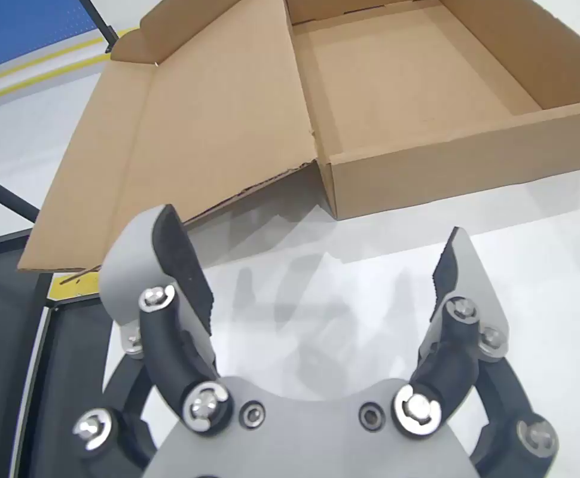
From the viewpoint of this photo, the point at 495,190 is 8.0 inches away.
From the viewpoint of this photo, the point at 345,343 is 7.1 inches away.
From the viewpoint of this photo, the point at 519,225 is 7.4 inches away.
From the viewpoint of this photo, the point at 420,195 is 7.9 inches away.
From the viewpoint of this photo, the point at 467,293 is 3.5 inches away.
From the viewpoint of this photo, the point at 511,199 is 7.8 inches away.
